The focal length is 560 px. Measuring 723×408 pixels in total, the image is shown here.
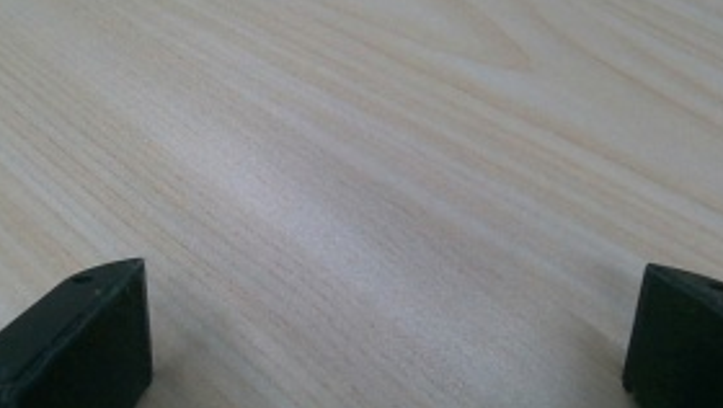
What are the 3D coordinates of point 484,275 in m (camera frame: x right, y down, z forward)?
(0.024, 0.014, 0.113)

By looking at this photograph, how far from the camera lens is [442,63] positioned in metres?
0.143

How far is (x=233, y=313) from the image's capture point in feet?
0.349

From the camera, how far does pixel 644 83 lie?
0.142m

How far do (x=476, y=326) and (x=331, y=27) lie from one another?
0.086 m

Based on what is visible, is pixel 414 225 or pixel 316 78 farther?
pixel 316 78

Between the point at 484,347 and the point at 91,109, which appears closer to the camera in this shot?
the point at 484,347

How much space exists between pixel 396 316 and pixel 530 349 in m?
0.026

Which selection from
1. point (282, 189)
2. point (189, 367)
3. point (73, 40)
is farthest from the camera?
point (73, 40)

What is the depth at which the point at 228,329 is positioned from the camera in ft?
0.343

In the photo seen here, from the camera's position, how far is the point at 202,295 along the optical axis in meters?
0.108

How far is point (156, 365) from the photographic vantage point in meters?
0.100

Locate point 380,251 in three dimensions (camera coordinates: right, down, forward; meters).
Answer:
(0.004, 0.010, 0.115)

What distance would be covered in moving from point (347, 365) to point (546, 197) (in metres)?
0.057

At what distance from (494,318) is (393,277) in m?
0.021

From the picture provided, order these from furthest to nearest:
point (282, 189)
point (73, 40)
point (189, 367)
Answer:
1. point (73, 40)
2. point (282, 189)
3. point (189, 367)

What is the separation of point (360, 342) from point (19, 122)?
0.311 ft

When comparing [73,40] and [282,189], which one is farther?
[73,40]

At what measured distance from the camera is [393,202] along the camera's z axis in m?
0.121

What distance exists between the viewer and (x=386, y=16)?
0.497 ft

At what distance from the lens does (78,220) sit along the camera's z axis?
0.379 feet

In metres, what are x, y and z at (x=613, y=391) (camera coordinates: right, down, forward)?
(0.046, 0.034, 0.102)

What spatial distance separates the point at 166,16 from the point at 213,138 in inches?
1.71
